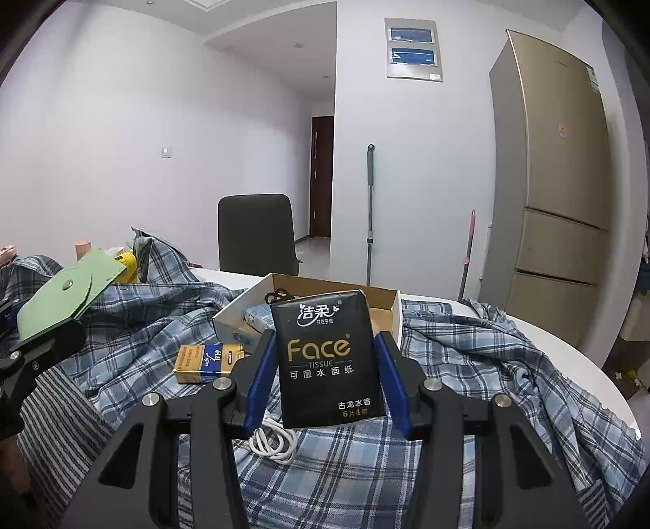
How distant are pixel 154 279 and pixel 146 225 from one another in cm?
158.5

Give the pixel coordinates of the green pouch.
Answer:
(61, 297)

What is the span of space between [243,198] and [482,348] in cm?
106.8

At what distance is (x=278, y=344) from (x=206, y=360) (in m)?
0.199

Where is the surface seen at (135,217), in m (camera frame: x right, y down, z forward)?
(-1.352, -0.390, 1.388)

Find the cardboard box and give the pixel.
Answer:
(228,318)

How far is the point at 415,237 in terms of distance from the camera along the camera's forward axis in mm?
1360

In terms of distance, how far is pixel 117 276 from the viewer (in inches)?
12.08

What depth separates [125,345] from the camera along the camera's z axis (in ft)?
0.825

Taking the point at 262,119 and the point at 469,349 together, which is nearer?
the point at 469,349

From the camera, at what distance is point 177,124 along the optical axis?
59.64 inches

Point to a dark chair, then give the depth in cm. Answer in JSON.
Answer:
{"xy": [256, 236], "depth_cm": 114.5}

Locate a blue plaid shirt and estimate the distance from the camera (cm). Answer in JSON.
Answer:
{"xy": [467, 366], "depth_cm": 28.4}

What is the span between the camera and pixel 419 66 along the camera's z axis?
1014mm

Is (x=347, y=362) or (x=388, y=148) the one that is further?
(x=388, y=148)

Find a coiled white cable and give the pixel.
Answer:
[272, 444]

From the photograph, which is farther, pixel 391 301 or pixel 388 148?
pixel 388 148

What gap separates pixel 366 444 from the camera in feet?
0.614

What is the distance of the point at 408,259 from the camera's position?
1413 millimetres

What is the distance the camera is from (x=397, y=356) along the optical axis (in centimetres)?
9.6

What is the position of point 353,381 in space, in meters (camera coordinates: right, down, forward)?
(0.013, 0.050, 0.106)

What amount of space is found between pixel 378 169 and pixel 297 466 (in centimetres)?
141.7
